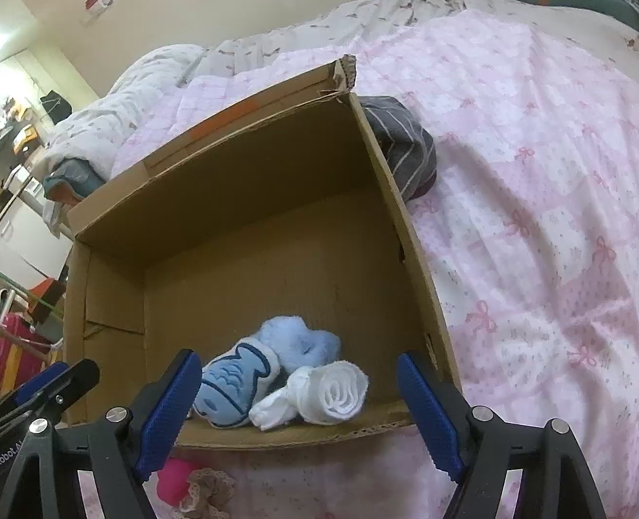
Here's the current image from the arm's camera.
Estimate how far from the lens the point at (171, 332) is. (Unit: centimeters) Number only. 26.6
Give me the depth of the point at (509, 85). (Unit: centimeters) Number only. 31.5
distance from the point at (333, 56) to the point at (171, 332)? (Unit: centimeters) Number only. 69.4
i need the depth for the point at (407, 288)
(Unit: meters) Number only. 0.212
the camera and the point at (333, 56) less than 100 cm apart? yep
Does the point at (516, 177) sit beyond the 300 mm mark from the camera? nope
